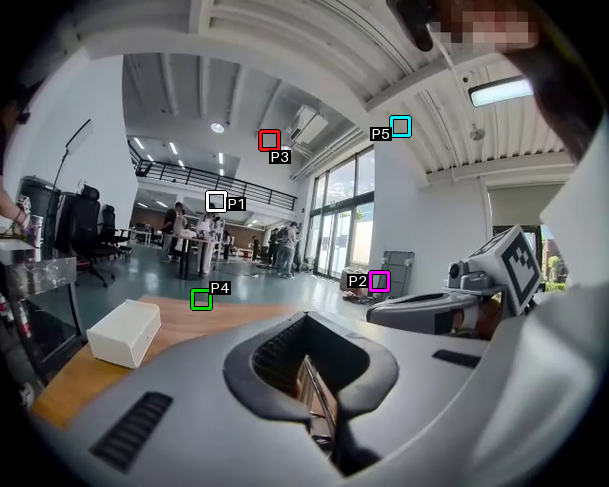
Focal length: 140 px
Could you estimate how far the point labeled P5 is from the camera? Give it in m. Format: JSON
{"answer_m": 1.4}

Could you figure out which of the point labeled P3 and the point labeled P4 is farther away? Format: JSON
{"answer": "point labeled P3"}

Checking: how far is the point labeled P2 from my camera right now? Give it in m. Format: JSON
{"answer_m": 2.9}

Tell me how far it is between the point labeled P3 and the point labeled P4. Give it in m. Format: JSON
{"answer_m": 7.2}

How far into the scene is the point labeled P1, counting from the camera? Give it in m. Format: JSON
{"answer_m": 5.5}

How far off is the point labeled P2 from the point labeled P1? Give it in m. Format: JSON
{"answer_m": 6.6}

